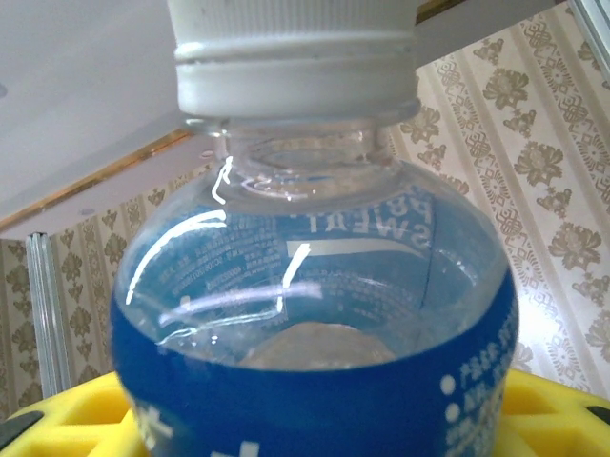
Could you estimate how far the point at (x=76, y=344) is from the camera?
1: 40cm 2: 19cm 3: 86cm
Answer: 3
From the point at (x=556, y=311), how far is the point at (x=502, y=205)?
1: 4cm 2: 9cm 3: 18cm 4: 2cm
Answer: 3
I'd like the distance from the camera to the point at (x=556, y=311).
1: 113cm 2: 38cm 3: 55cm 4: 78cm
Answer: 3
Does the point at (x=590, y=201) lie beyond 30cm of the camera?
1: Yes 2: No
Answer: 1
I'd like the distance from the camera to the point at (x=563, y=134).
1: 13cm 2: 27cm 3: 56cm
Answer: 3
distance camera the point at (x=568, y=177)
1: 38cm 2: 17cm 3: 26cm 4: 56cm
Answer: 4
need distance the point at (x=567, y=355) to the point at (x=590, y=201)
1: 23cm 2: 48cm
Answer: 1
